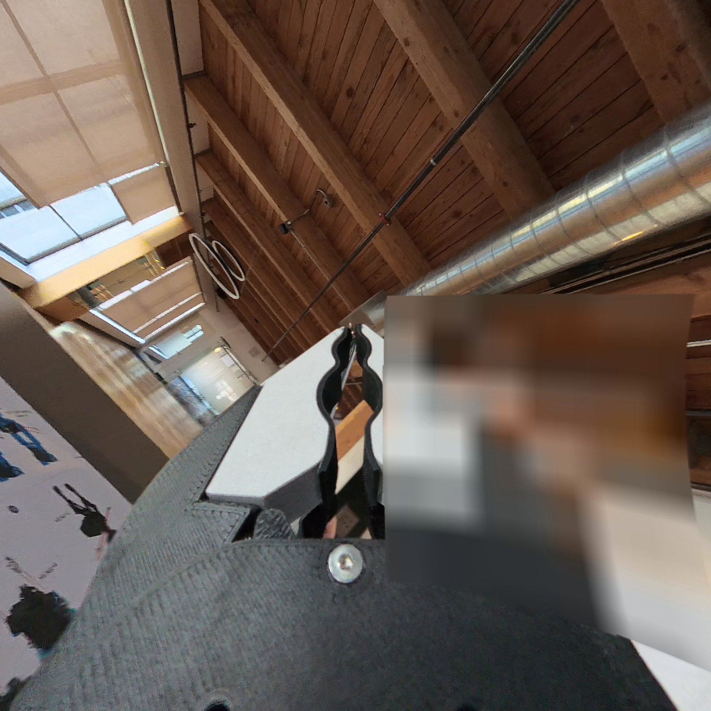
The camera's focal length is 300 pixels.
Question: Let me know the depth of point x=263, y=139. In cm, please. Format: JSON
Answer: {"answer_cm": 358.4}

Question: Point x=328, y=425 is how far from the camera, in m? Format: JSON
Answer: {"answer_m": 0.081}

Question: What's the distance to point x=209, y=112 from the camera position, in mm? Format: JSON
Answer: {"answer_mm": 3535}

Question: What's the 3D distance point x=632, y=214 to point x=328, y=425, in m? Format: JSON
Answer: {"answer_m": 1.541}

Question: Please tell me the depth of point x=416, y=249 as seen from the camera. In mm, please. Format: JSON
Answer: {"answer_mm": 2880}

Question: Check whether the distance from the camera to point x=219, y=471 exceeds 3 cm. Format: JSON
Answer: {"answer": true}

